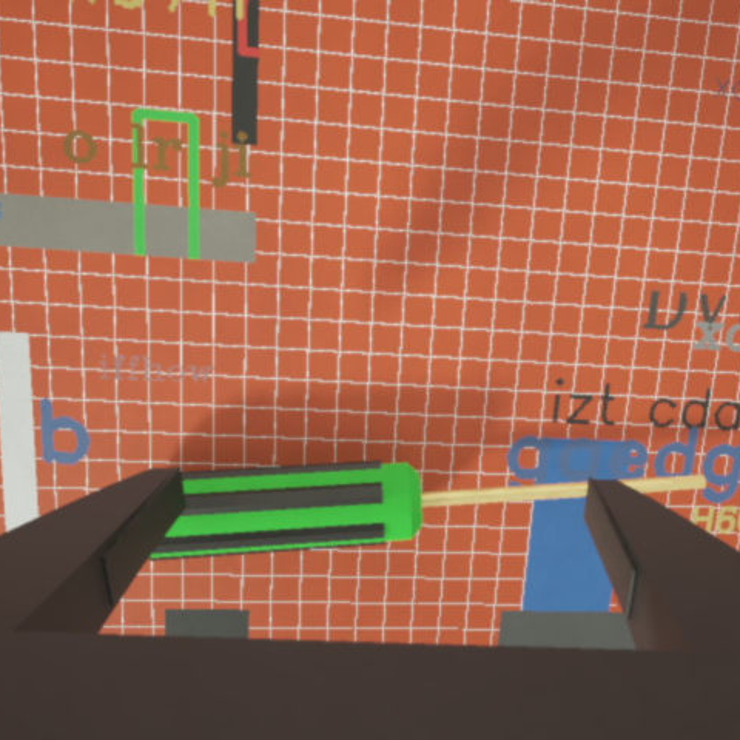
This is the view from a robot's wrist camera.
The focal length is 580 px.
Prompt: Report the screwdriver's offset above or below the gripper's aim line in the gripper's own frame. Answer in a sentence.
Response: It's 14 millimetres down.

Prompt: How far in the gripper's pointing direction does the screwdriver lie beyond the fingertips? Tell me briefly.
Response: 16 millimetres along the approach axis.

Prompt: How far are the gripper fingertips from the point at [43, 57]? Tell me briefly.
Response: About 133 millimetres.

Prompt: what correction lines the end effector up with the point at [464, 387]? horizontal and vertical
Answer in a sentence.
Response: Correction is 19 millimetres to the right and 8 millimetres up.

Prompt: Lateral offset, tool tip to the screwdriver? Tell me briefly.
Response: 15 millimetres to the left.

